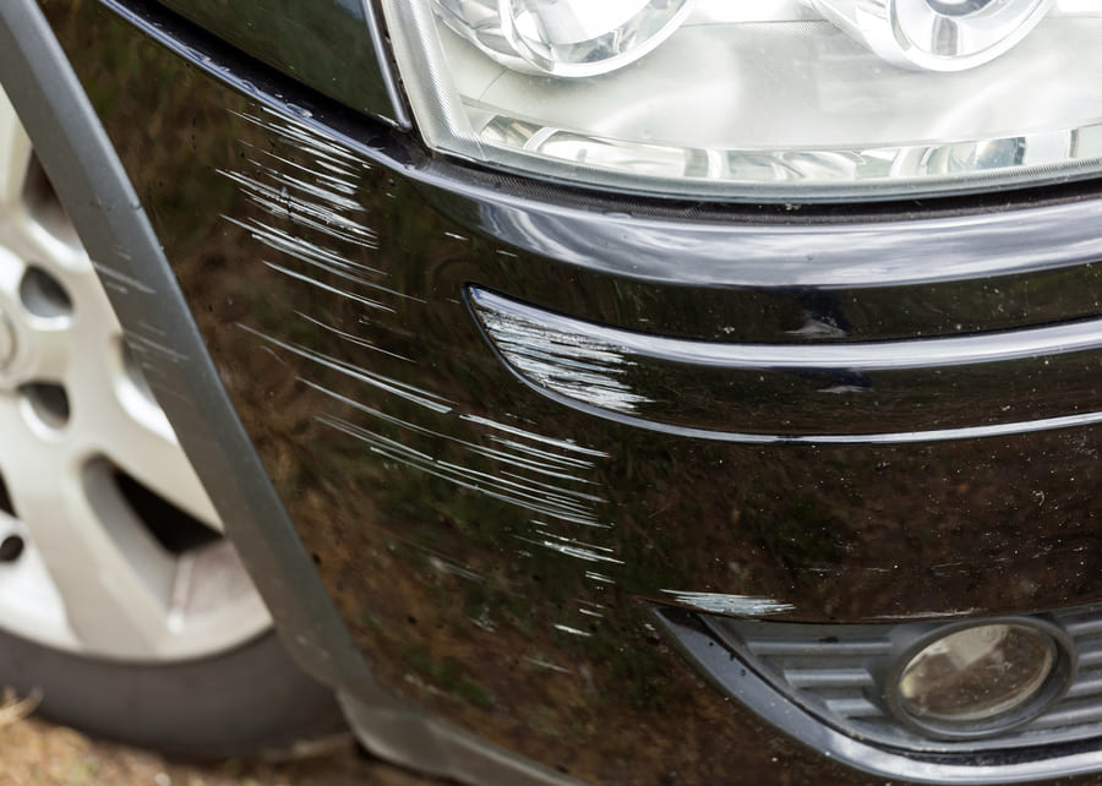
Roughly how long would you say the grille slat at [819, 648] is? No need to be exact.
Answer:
Probably 8cm.
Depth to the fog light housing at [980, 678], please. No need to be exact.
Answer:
Roughly 93cm.
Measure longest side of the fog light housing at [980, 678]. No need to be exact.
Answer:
That's around 10cm.
